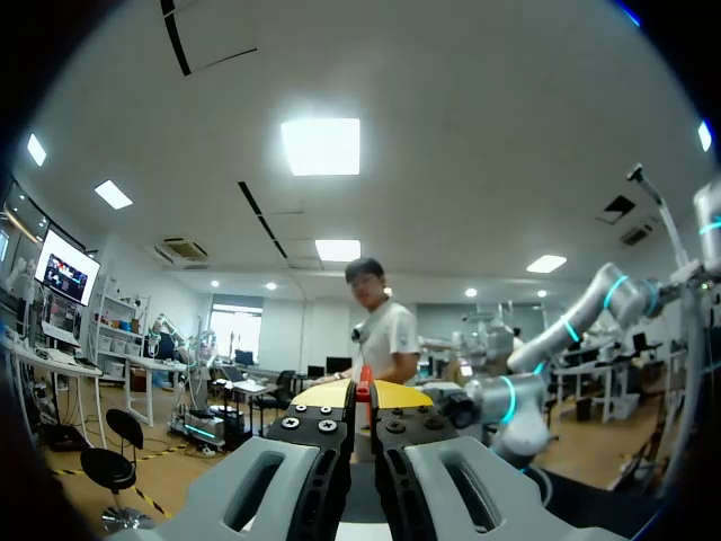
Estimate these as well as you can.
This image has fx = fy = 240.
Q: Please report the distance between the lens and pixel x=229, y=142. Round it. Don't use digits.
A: Five feet
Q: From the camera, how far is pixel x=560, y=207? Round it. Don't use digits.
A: Seven feet
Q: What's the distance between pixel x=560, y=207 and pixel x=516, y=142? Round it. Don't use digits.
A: Four feet
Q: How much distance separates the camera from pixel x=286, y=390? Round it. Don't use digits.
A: Nine feet
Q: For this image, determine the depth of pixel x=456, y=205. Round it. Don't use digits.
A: Eight feet
